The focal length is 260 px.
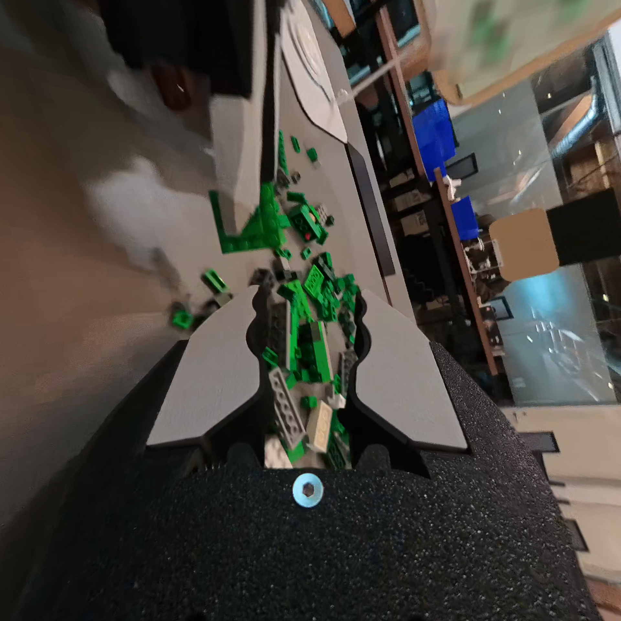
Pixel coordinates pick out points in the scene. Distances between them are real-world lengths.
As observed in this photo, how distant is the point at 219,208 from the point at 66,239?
0.204ft

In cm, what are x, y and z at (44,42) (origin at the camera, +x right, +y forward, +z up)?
(-11.4, 11.2, 11.5)

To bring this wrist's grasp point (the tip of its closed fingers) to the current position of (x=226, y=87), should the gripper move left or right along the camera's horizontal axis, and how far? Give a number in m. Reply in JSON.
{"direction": "left", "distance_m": 0.030}

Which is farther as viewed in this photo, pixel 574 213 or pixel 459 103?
pixel 574 213

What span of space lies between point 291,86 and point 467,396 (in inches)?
15.60

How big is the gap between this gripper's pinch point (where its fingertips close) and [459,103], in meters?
0.39

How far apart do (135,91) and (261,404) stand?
13.5 centimetres

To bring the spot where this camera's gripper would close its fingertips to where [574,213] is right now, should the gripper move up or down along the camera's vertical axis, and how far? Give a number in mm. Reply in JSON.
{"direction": "up", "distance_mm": 427}

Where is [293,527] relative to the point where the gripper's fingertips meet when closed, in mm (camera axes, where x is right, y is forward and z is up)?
(-3, -98, -47)

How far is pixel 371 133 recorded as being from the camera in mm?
2046

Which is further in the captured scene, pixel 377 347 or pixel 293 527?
pixel 377 347

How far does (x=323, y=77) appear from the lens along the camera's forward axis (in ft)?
1.37

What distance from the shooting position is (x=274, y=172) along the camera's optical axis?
6.96 inches

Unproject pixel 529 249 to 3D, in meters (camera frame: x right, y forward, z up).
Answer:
(1.114, 1.327, 0.309)

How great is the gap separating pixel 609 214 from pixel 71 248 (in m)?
1.72

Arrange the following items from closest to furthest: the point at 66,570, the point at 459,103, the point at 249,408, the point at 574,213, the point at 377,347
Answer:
1. the point at 66,570
2. the point at 249,408
3. the point at 377,347
4. the point at 459,103
5. the point at 574,213

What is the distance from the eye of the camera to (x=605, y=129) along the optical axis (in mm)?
2701

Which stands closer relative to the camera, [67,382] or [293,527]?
[293,527]

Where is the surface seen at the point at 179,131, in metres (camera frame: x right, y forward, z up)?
(-0.081, 0.161, 0.111)

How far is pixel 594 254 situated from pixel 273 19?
1.65 m

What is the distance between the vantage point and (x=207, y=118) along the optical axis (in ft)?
0.36

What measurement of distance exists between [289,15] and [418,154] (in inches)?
55.04

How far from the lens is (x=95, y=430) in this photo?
0.319ft

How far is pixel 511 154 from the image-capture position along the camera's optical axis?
9.785 ft

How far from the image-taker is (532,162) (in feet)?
9.54

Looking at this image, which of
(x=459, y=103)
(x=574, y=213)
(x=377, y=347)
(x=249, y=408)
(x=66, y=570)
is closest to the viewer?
(x=66, y=570)

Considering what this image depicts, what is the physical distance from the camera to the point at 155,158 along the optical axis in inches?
5.65
